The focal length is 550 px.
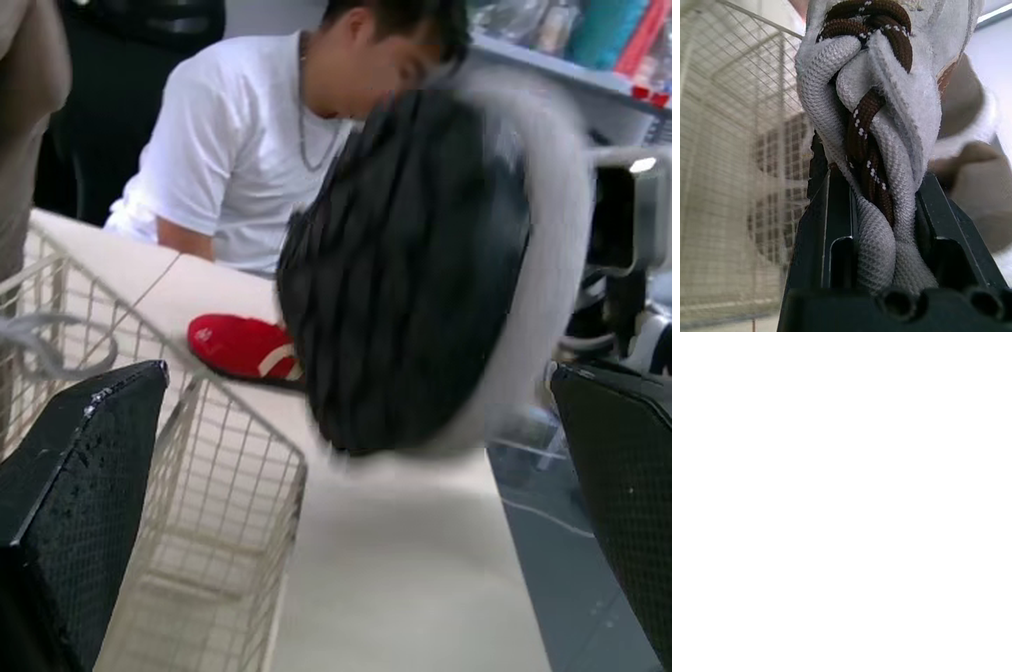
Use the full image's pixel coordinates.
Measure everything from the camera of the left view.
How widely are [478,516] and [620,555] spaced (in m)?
0.382

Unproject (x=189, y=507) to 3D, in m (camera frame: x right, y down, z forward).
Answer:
(-0.090, 0.106, 0.339)

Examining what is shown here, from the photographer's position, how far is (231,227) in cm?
94.6

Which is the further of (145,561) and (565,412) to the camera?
(145,561)

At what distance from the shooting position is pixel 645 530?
75 millimetres

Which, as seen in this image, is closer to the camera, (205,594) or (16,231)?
(16,231)

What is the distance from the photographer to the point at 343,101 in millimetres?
873

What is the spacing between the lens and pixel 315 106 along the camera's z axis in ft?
2.906

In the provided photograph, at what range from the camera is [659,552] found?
0.235 ft

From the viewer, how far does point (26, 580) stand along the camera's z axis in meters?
0.055

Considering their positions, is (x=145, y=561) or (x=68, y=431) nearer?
(x=68, y=431)

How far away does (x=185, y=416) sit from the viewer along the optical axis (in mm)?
256

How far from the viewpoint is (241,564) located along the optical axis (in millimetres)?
317

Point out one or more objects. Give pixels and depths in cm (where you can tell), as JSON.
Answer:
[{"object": "black sole", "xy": [416, 266]}, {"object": "person", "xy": [250, 155], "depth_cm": 88.5}]

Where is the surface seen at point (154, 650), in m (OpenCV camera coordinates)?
(-0.086, 0.150, 0.259)

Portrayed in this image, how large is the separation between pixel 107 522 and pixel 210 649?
239 mm

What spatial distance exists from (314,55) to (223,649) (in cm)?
83.9

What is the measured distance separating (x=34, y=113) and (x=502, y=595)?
1.247ft
